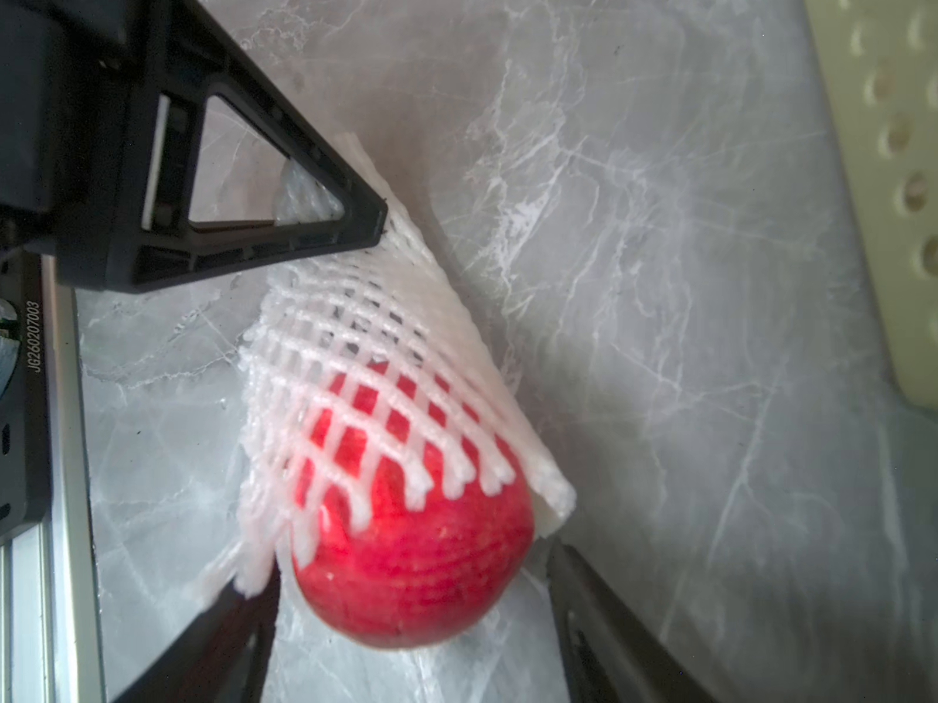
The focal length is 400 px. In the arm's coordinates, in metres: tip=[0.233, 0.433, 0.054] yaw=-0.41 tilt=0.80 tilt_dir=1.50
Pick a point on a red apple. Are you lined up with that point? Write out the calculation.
Red apple: pixel (412, 579)
Going straight down, the gripper lands at: (417, 568)
Gap right in the picture ≈ 0.005 m
Gap up in the picture ≈ 0.001 m
Picture right, in the arm's axes = (cos(yaw), sin(yaw)) = (cos(-0.41), sin(-0.41)) = (0.917, -0.399)
Picture up, in the arm's axes = (-sin(yaw), cos(yaw)) = (0.399, 0.917)
Move = gap right × picture right + gap up × picture up = 0.005 × (0.917, -0.399) + 0.001 × (0.399, 0.917) = (0.005, -0.001) m
Target = tip + move = (0.233, 0.433) + (0.005, -0.001) = (0.238, 0.432) m
Distance to move = √(0.005² + (-0.001)²) = 0.005 m
Lined up (within 0.02 m)? 0.005 < 0.02, so yes
